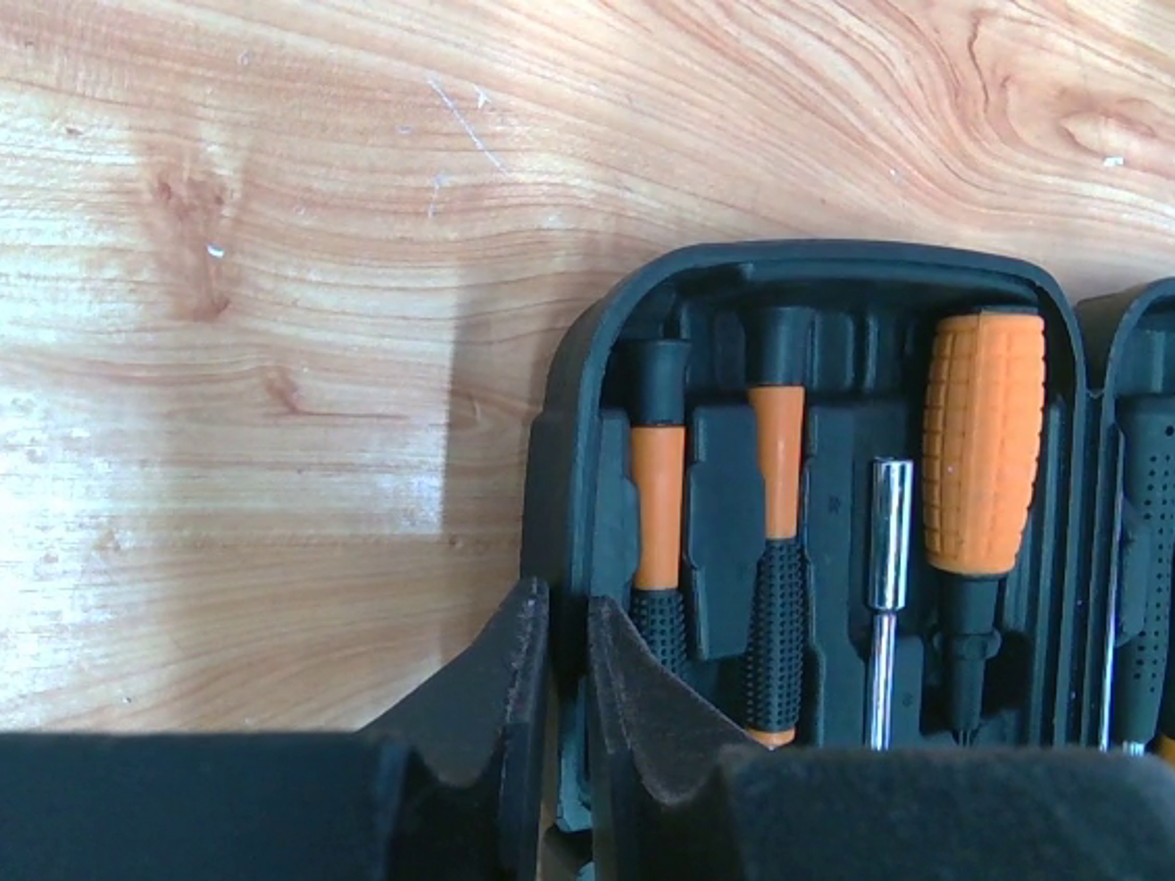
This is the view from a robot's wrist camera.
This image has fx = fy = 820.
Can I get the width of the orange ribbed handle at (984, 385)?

About 26 mm

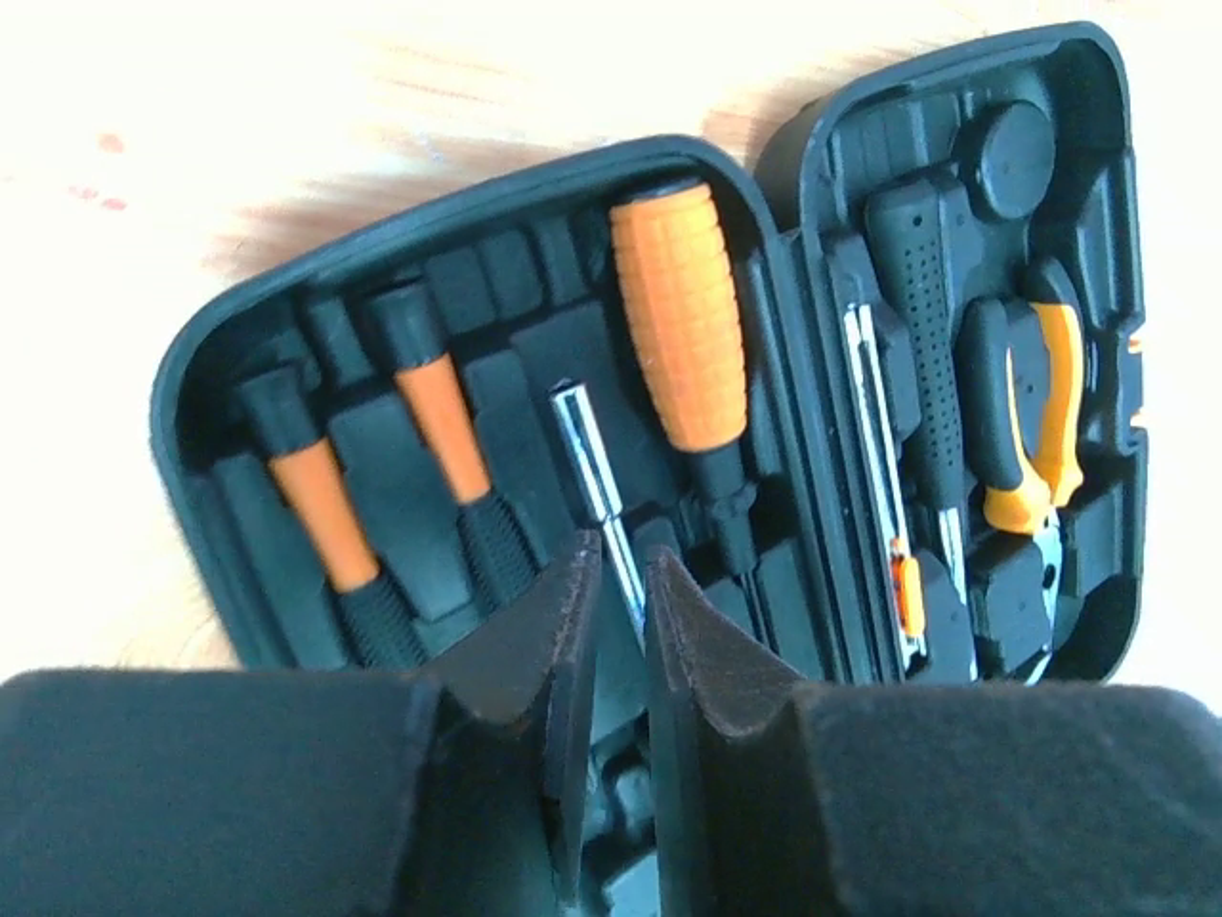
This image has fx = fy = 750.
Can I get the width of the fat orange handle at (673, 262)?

About 24 mm

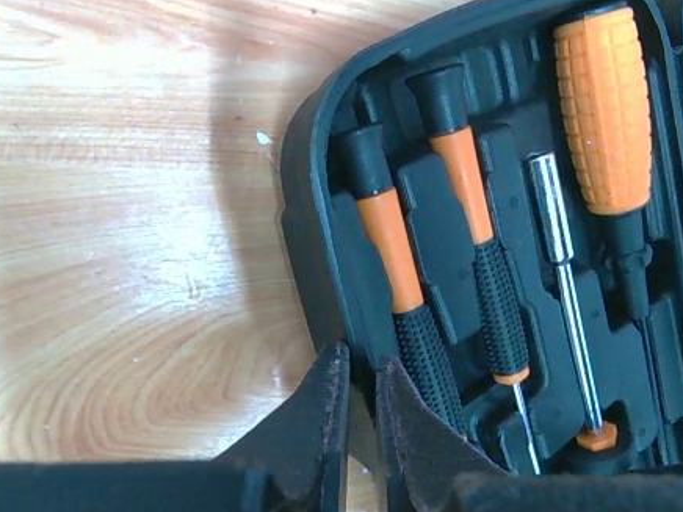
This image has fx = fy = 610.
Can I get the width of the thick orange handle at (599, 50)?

About 26 mm

